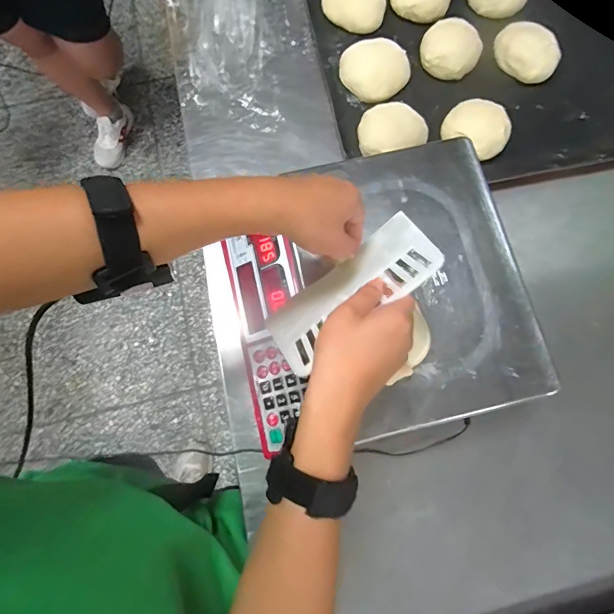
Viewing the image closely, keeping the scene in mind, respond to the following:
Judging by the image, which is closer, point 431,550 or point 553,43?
point 431,550

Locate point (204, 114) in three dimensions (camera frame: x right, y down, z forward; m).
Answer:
(-0.149, -0.277, 0.594)

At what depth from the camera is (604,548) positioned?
465 millimetres

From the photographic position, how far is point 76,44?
1.023 meters

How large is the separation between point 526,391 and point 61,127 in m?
1.707

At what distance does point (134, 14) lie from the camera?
5.142ft

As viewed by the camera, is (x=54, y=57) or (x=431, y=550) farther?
(x=54, y=57)

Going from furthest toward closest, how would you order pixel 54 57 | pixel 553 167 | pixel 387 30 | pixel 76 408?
1. pixel 76 408
2. pixel 54 57
3. pixel 387 30
4. pixel 553 167

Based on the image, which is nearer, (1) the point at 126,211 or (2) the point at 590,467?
(1) the point at 126,211

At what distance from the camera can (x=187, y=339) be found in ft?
4.293

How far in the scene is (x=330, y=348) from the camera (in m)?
0.283

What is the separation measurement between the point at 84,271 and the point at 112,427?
1.157 meters

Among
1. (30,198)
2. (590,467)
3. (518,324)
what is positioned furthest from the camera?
(590,467)

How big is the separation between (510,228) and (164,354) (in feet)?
3.469

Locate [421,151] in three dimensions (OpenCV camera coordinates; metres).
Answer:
(0.129, -0.176, 0.468)

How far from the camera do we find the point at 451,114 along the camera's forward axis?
1.902 ft

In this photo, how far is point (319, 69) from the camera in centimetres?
61.5

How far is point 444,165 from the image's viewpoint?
46.1cm

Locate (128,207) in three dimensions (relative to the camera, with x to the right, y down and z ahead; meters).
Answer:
(-0.101, -0.057, 0.233)

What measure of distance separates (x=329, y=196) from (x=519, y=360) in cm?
26.1

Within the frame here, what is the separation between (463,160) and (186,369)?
3.454ft

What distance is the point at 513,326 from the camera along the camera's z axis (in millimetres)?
421

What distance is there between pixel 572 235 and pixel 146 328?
1154mm
